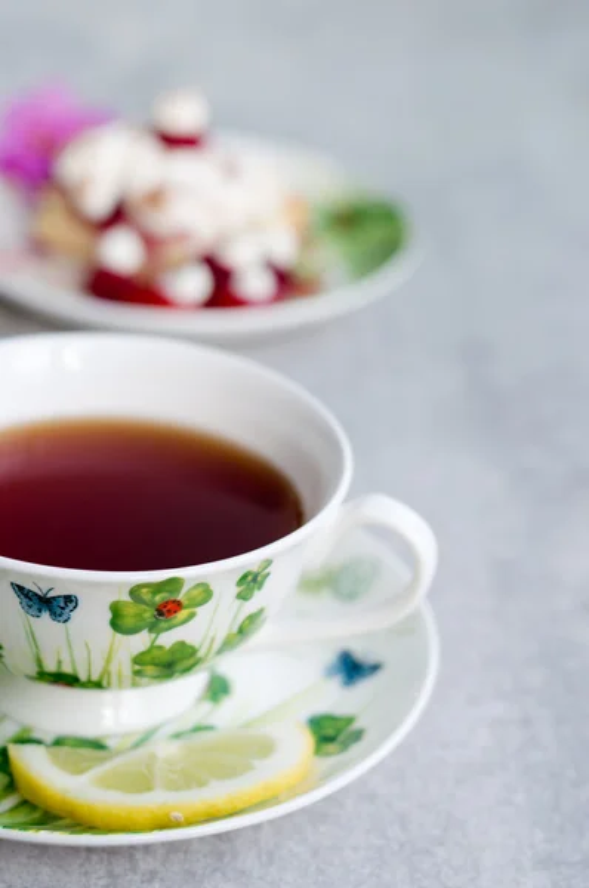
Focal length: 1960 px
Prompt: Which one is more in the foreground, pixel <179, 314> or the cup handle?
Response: cup handle

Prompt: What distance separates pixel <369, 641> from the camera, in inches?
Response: 16.9

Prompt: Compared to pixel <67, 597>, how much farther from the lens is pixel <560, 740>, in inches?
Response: 2.5

